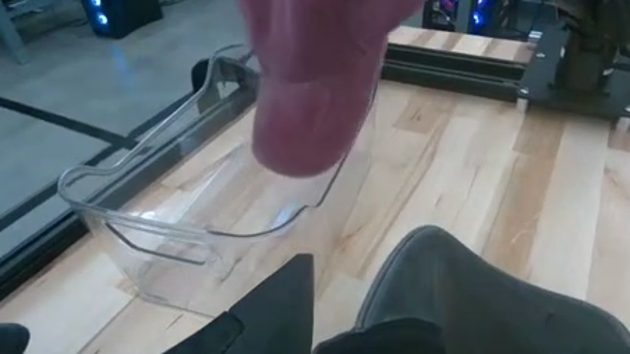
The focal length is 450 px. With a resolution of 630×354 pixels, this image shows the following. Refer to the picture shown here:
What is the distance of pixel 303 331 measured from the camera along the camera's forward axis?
8.6cm

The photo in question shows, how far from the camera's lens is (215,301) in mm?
315

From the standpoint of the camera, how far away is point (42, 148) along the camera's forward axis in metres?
2.22

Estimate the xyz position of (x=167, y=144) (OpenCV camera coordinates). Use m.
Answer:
(-0.158, -0.035, 0.497)

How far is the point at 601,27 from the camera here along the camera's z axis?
0.43 m

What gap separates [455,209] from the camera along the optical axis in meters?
0.40

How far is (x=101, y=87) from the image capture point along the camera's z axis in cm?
269.7

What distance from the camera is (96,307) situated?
34.7 cm

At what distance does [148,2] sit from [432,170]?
11.375 ft

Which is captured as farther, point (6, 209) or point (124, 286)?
point (6, 209)

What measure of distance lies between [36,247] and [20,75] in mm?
3056

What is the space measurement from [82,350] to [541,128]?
0.48 metres

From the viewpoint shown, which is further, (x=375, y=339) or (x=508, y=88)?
(x=508, y=88)

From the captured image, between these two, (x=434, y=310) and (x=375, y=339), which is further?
(x=434, y=310)

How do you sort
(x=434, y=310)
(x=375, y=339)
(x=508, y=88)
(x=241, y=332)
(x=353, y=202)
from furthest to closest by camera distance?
(x=508, y=88), (x=353, y=202), (x=434, y=310), (x=375, y=339), (x=241, y=332)

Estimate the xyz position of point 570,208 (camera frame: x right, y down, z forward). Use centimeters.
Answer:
(22.6, 2.8, 38.6)

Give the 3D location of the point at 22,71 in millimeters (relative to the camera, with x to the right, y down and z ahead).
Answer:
(-1840, -661, 2953)

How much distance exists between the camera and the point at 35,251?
0.38m

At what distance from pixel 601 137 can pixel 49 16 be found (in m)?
3.90

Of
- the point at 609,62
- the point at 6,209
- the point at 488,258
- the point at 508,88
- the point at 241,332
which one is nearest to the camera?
the point at 241,332

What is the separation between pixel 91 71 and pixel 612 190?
119.49 inches

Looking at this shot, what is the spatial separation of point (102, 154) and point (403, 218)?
2.04 metres

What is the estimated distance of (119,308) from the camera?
0.34 metres
